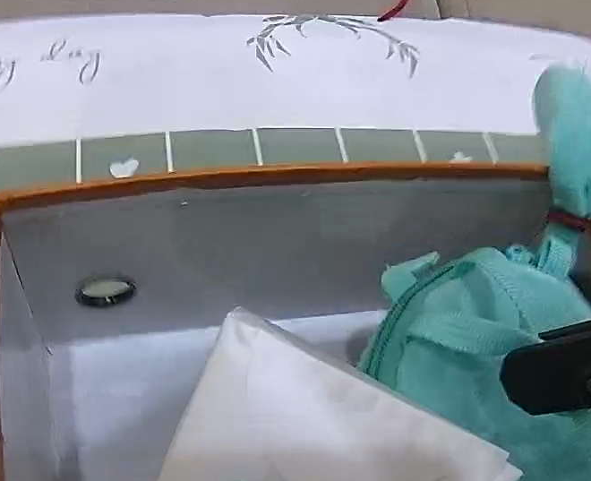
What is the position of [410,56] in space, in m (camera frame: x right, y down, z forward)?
(0.073, -0.120, 0.418)

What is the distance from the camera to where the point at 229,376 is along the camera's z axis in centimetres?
11.8

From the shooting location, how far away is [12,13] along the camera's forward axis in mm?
390

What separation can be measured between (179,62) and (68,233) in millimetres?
204

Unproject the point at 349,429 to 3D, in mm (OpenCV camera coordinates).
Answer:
(10, 33, 115)

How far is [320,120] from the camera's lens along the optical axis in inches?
14.68

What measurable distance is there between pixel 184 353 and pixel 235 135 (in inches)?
5.08

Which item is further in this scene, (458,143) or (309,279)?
(458,143)

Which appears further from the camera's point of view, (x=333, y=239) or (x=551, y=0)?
(x=551, y=0)

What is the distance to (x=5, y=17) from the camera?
387 mm

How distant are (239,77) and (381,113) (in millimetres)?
84

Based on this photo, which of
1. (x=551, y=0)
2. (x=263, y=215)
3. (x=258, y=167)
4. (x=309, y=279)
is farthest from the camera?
(x=551, y=0)

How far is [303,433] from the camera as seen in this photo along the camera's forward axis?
0.115m

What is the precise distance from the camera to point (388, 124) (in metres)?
0.381

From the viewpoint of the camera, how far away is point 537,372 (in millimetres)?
151

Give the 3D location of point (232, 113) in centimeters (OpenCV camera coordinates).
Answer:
(-3.4, -7.0, 36.3)

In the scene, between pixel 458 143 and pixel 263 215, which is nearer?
pixel 263 215

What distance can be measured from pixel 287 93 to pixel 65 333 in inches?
7.53

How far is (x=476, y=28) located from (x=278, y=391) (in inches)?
16.58

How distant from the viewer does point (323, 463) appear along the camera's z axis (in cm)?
11.4

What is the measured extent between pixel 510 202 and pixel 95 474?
19.3cm

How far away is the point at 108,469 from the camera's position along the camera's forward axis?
25.0 centimetres

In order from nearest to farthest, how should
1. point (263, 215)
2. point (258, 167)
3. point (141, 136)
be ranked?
point (258, 167)
point (263, 215)
point (141, 136)
